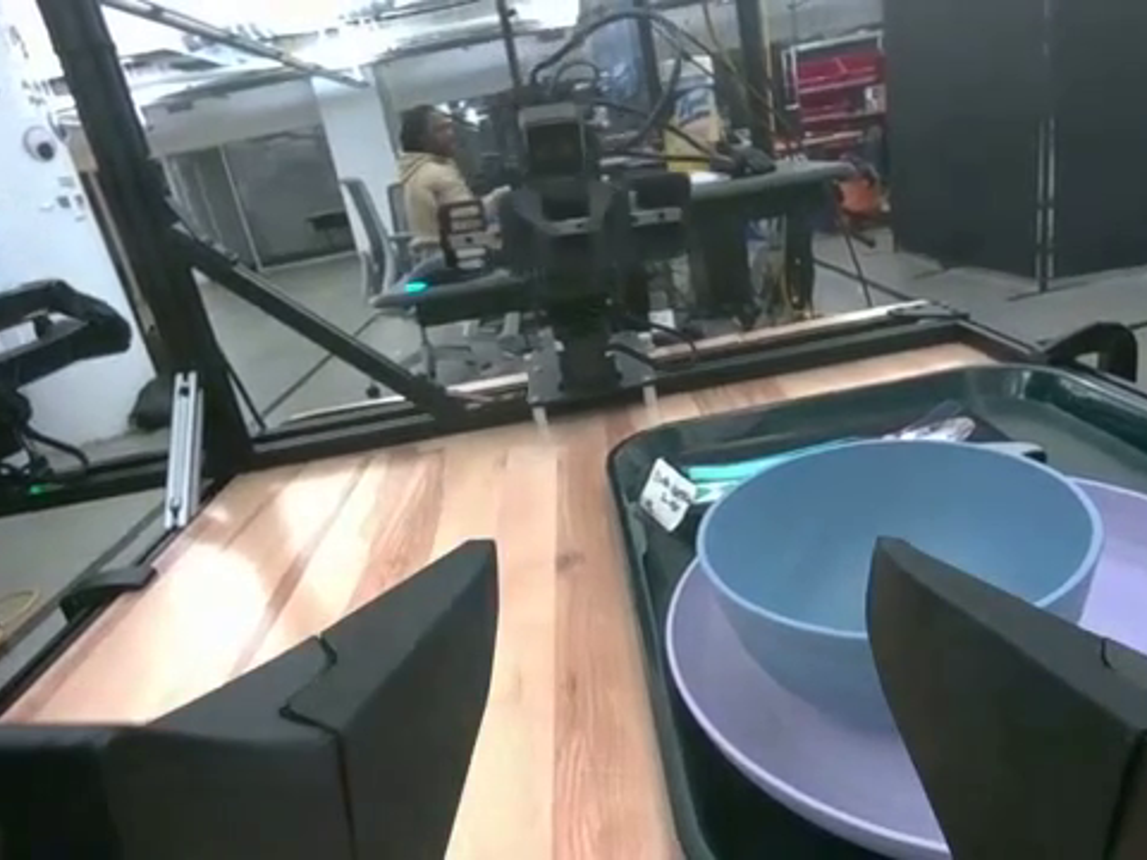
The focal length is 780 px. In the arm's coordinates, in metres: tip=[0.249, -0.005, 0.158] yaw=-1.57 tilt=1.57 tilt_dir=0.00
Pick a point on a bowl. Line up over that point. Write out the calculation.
Bowl: at (796, 550)
Going straight down, the gripper lands: below the image
Offset right in the image ≈ 0.063 m
Offset up in the image ≈ 0.229 m
Image right, in the arm's axes = (cos(yaw), sin(yaw)) = (cos(-1.57), sin(-1.57)) = (0.001, -1.000)
Image up, in the arm's axes = (-sin(yaw), cos(yaw)) = (1.000, 0.001)
Move = offset right · image right + offset up · image up = 0.063 · (0.001, -1.000) + 0.229 · (1.000, 0.001) = (0.229, -0.063) m
Goal = tip + move = (0.249, -0.005) + (0.229, -0.063) = (0.478, -0.068) m
Distance to move = √(0.229² + (-0.063)²) = 0.238 m
Lined up before moving (within 0.02 m)? 0.238 ≥ 0.02, so no
